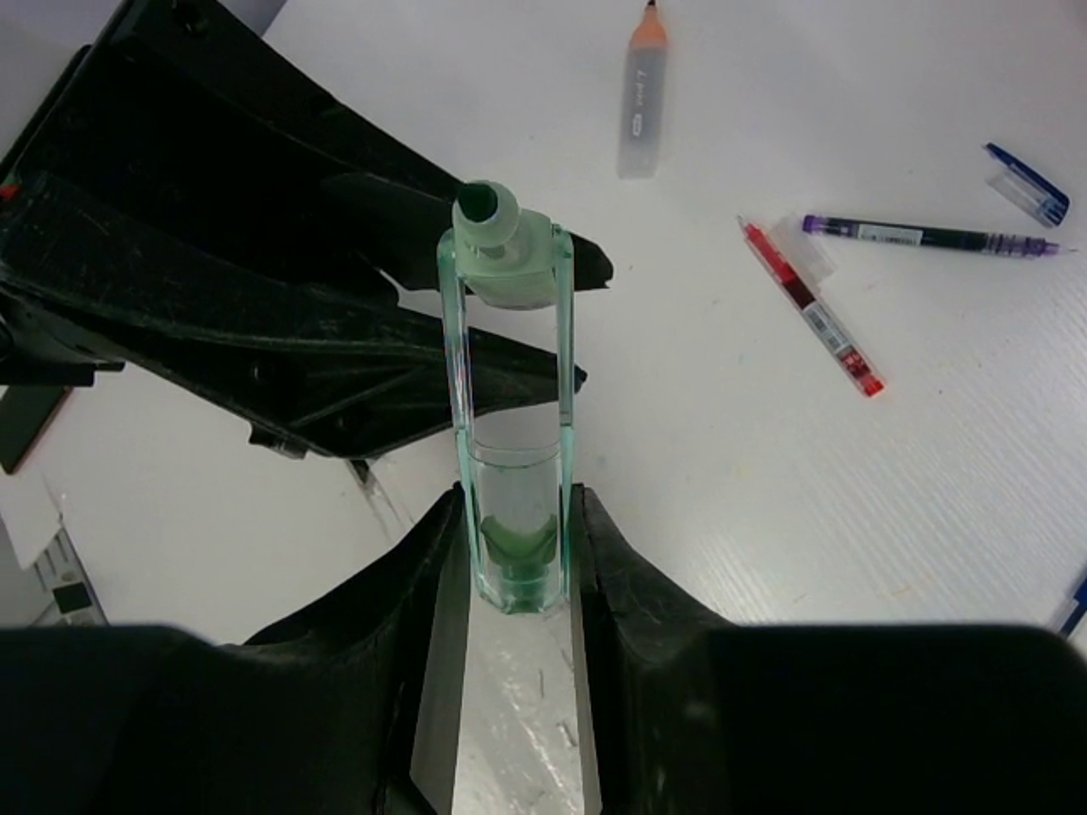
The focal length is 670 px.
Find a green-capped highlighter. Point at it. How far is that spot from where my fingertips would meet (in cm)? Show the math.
Where the fingertips would meet: pixel (523, 499), depth ≈ 14.9 cm
Green-capped highlighter: pixel (503, 250), depth ≈ 12.2 cm
Forward = object depth − fingertip depth = 12.2 − 14.9 = -2.7 cm
Right of the fingertips ≈ -0.3 cm
Down from the fingertips ≈ -4.9 cm
Straight-line distance = √(forward² + right² + down²) = √((-2.7)² + (-0.3)² + (-4.9)²) = 5.6 cm
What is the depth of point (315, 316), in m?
0.15
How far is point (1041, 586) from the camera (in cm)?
32.0
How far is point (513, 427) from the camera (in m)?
0.14
